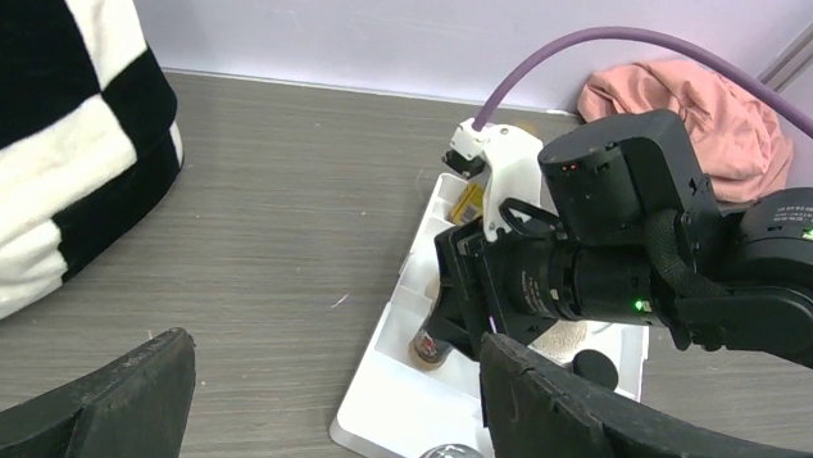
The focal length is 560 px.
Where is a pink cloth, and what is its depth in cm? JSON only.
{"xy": [743, 146], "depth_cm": 73.1}
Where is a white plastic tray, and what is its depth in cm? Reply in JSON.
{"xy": [410, 409], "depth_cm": 51.9}
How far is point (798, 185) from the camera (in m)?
0.810
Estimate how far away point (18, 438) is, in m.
0.077
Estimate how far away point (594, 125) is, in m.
0.303
